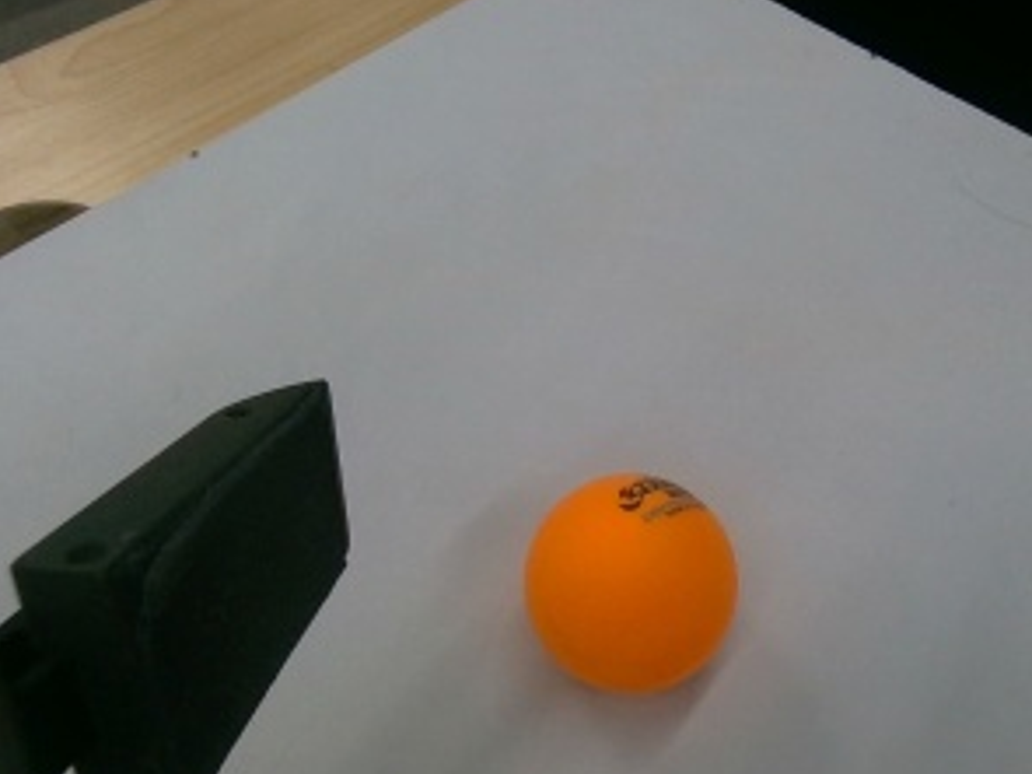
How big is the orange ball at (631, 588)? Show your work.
True span: about 3.9 cm
Edge pixels: (631, 474), (631, 691)
Span in the image = 691 - 474 = 217 px
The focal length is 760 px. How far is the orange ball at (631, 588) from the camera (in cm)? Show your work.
Distance = focal length * true span / span in the image = 760 * 3.9 / 217 = 13.7 cm
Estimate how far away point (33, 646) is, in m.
0.06
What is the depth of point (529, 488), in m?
0.17
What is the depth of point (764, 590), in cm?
16.6
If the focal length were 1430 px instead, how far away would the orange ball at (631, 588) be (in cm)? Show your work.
Distance = focal length * true span / span in the image = 1430 * 3.9 / 217 = 25.7 cm
